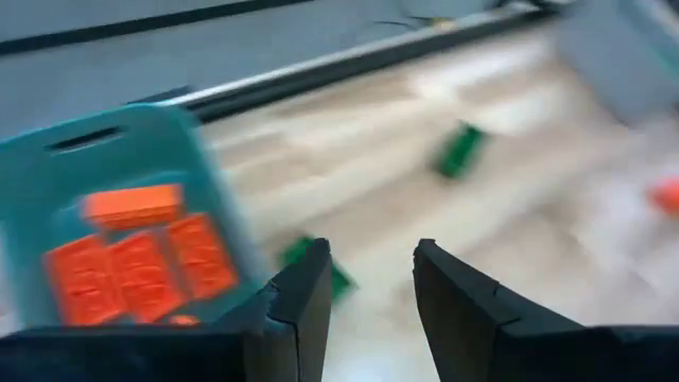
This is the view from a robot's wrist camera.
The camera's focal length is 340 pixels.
(1) I'd like the distance from the camera to the teal bin seen at (64, 159). [centimeters] Format: JSON
Solution: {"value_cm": 25.5}
(2) Camera distance of the surface at (484, 76) in centimeters? Format: JSON
Solution: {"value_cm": 45.2}
(3) From the camera's point of view, which is nearer: the surface at (164, 172) or the surface at (588, 166)? Format: JSON
Solution: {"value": "surface at (164, 172)"}
(4) Please tell me the depth of the surface at (83, 224) as seen from the camera. [centimeters] Format: JSON
Solution: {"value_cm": 28.1}
(5) Tell me by how much the surface at (171, 176) is farther from the camera than the surface at (89, 307). [centimeters] Format: JSON
Solution: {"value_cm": 6.9}
(6) i need the depth for the surface at (514, 265)
[centimeters] Format: JSON
Solution: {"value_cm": 35.0}
